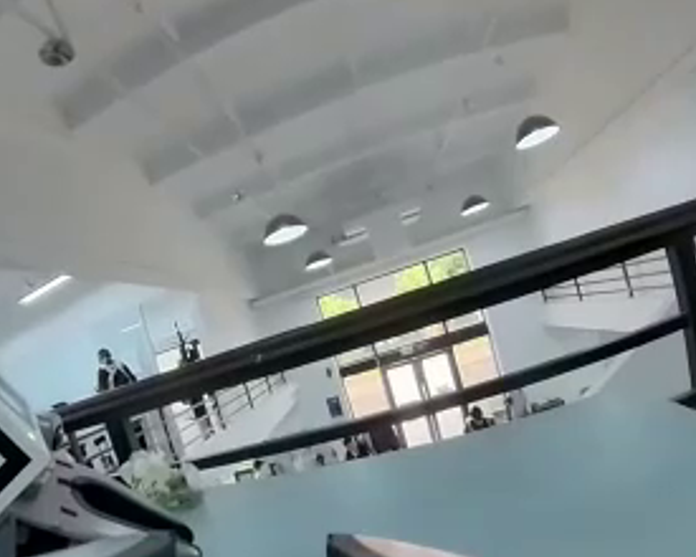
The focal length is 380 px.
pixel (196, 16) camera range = 2.91 m
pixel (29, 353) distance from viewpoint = 5.06 m
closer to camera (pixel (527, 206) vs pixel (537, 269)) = Pixel (537, 269)
